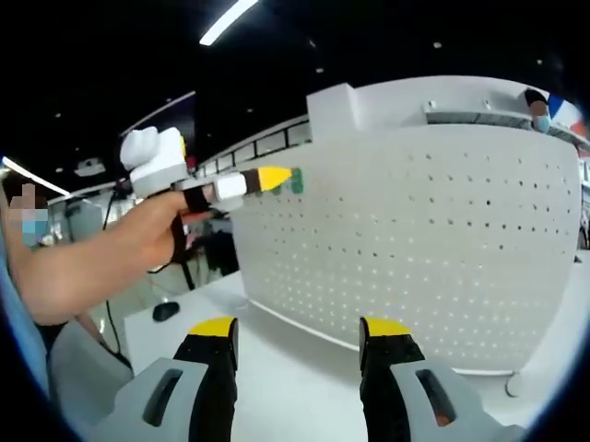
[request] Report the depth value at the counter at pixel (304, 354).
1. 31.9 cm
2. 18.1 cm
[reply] 1
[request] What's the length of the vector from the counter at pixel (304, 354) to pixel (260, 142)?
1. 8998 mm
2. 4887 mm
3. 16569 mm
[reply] 2
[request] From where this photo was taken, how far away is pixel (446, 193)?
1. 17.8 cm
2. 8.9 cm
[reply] 1
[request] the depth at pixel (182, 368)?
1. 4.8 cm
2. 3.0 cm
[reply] 1
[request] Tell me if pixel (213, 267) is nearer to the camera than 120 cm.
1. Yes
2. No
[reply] 2
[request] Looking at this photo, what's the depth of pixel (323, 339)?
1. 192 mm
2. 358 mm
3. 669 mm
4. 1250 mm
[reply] 2
